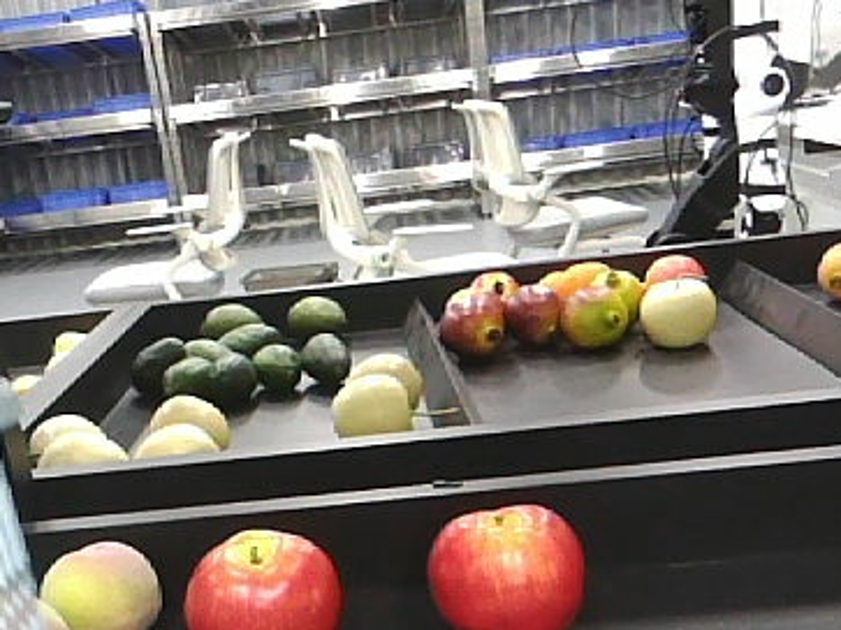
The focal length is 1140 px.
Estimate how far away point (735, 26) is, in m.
2.113
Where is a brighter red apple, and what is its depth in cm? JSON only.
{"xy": [503, 563], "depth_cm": 68.1}
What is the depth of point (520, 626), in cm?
68.4
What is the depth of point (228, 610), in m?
0.687
